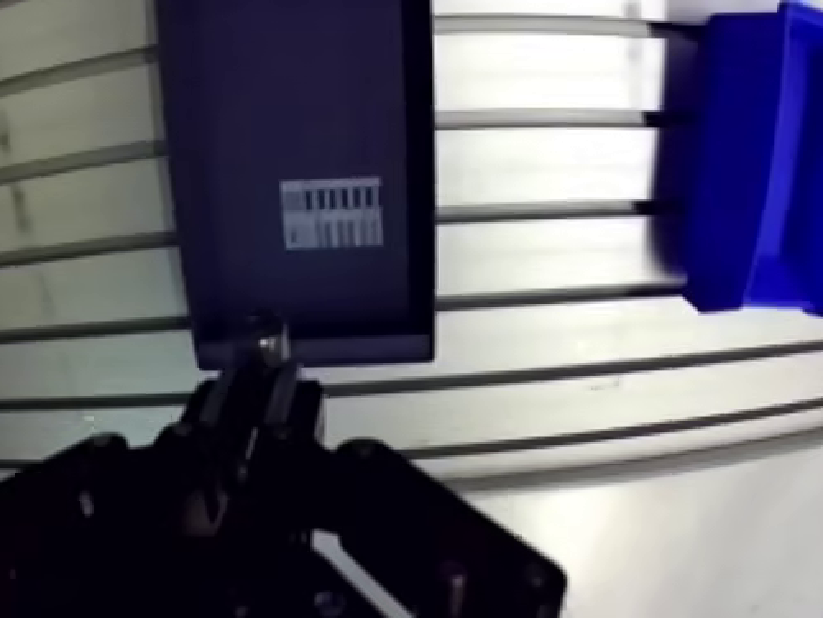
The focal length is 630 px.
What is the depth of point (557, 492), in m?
0.392
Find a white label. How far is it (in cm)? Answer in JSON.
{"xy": [334, 204], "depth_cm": 31.5}
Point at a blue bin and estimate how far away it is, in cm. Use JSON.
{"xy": [810, 79], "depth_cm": 28.8}
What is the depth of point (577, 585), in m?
0.431
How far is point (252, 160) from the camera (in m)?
0.304
